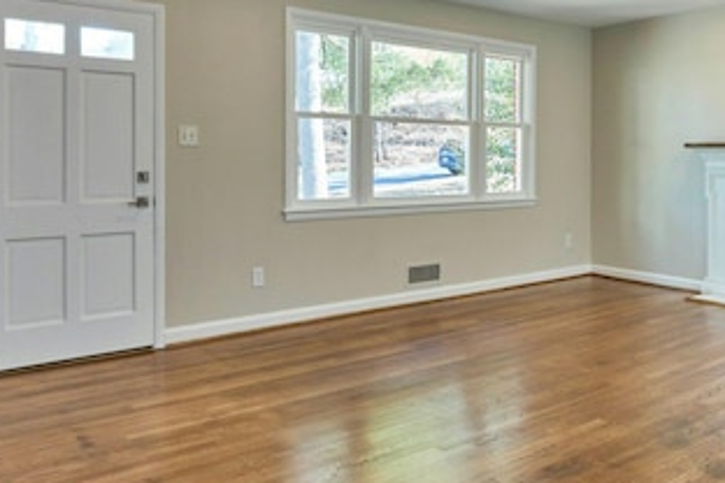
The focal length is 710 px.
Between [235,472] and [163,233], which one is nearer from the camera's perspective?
[235,472]

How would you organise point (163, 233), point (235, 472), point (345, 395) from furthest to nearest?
point (163, 233) → point (345, 395) → point (235, 472)

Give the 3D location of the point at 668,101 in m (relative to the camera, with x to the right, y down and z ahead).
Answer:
(2.79, -1.29, 6.31)

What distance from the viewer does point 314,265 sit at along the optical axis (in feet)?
16.9

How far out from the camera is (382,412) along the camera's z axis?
11.2ft

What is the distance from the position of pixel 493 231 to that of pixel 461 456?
3.55m

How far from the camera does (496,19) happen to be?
6021mm

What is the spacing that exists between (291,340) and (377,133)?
1.72 metres

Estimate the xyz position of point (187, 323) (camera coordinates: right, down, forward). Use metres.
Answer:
(-1.11, 0.50, 4.59)

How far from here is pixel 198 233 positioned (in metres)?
4.58

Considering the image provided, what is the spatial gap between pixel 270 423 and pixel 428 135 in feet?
10.3

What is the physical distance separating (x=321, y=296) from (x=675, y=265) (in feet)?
11.0

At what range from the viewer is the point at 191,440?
3.09 meters

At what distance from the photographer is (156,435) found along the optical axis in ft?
10.3

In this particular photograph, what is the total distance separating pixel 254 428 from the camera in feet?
10.5

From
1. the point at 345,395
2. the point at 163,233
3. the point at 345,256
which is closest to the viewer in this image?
the point at 345,395

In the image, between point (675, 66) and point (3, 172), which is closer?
point (3, 172)

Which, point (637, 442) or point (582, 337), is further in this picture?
point (582, 337)

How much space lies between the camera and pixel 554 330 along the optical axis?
4888 millimetres

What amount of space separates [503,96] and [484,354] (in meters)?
2.82

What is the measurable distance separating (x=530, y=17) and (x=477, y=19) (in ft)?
2.22

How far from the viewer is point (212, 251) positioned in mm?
4654

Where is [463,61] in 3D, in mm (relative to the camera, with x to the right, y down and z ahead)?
(867, -1551, 5902)
